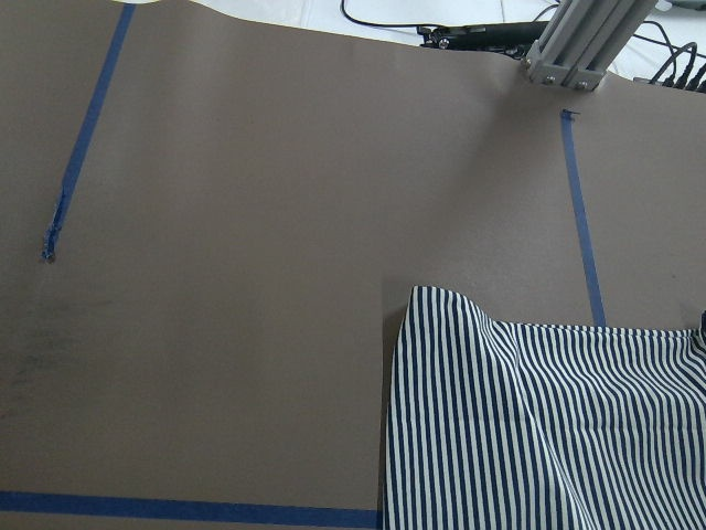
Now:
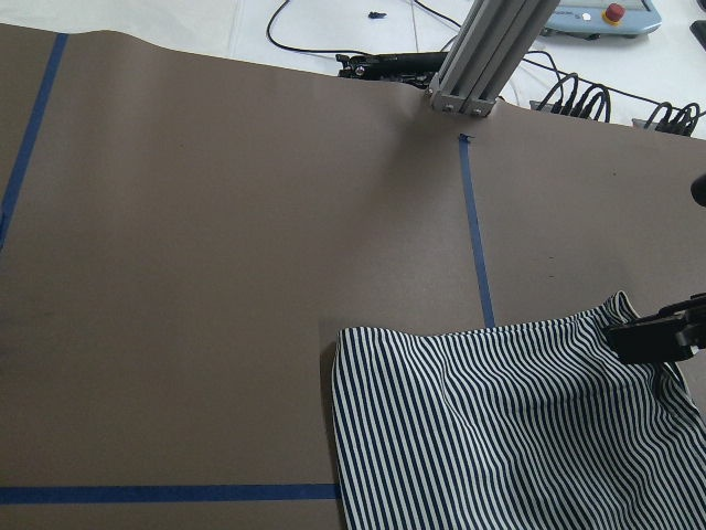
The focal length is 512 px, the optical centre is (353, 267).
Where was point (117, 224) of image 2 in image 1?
[181, 206]
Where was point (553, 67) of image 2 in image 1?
[663, 40]
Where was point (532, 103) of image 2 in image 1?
[637, 80]
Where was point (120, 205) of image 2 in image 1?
[185, 185]
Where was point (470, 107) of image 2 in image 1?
[575, 79]
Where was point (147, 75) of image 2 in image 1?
[216, 46]
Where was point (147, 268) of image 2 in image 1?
[212, 255]
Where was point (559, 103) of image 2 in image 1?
[671, 79]
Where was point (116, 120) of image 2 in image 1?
[183, 94]
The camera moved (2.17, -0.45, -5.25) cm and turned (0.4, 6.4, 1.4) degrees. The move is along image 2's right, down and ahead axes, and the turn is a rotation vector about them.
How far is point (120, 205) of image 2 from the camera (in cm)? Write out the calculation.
Same point in image 1: (185, 185)
Lens distortion: small
Without the rotation = (185, 185) rotated by (-0.4, -6.4, -1.4) degrees = (117, 190)
Shift in y = 190 - 205 = -15 px
Pixels from centre = 190 - 267 = -77 px
Depth = (focal length × move down - pixels from centre × move ahead) / shift = (512 × (-0.45) - (-77) × (-5.25)) / (-15) = (-230.4 - 404.25) / (-15) = -634.65 / (-15) = 42.3 cm
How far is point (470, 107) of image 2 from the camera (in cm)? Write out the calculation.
Same point in image 1: (575, 79)
Lens distortion: small
Without the rotation = (575, 79) rotated by (-0.4, -6.4, -1.4) degrees = (505, 86)
Shift in x = 505 - 470 = 35 px
Pixels from centre = 505 - 353 = 152 px
Depth = (focal length × move right - pixels from centre × move ahead) / shift = (512 × 2.17 - 152 × (-5.25)) / 35 = (1111.04 - (-798)) / 35 = 1909.04 / 35 = 54.5 cm
